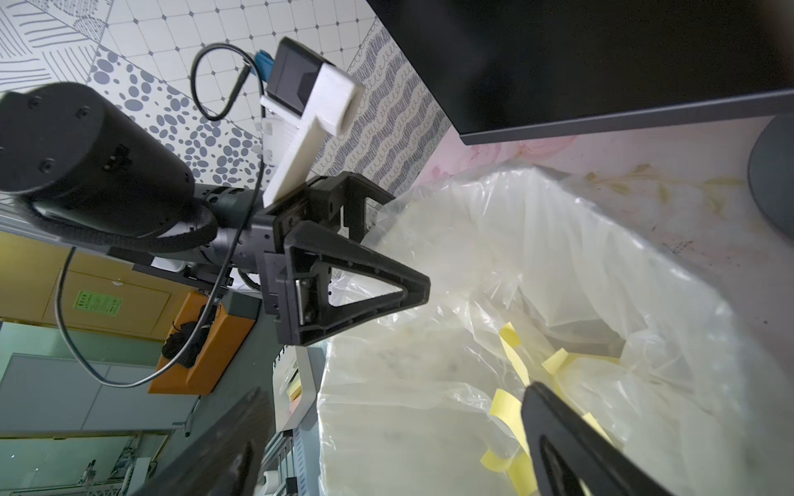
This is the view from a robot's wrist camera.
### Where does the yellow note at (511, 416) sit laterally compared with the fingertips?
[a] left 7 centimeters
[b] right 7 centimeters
b

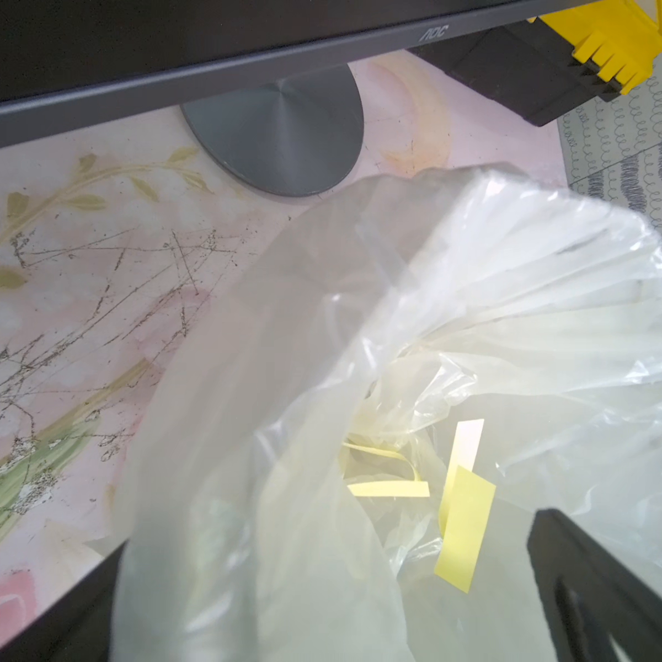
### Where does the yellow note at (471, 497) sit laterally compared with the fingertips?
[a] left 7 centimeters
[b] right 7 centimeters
b

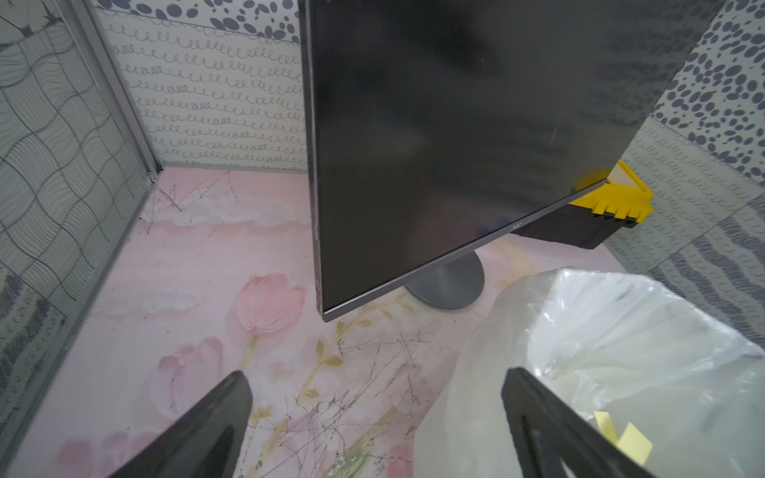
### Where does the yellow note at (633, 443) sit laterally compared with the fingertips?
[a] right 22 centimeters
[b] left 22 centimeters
a

